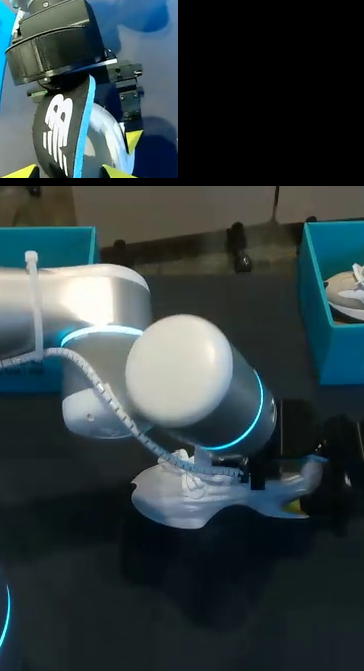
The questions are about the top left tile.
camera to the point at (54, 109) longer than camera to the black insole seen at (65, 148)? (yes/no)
yes
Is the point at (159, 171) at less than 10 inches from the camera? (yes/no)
yes
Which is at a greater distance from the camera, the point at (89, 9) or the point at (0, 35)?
point at (0, 35)
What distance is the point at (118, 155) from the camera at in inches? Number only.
5.4
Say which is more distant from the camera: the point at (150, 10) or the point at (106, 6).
point at (106, 6)
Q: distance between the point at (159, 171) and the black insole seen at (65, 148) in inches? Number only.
6.1
